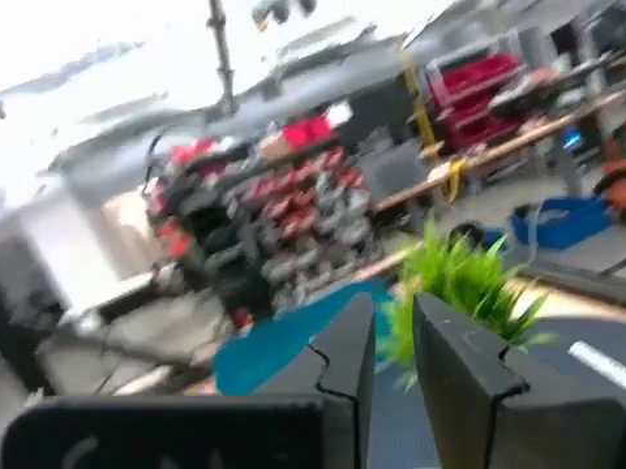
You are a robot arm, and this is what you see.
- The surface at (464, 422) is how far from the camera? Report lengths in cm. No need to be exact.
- 7cm.
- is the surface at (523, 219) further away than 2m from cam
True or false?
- True.
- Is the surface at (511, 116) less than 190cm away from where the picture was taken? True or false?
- False.
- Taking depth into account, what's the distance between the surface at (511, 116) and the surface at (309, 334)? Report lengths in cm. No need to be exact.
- 345cm.
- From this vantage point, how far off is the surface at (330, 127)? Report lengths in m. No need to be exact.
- 2.29m.
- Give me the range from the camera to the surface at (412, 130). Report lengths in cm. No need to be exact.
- 374cm.
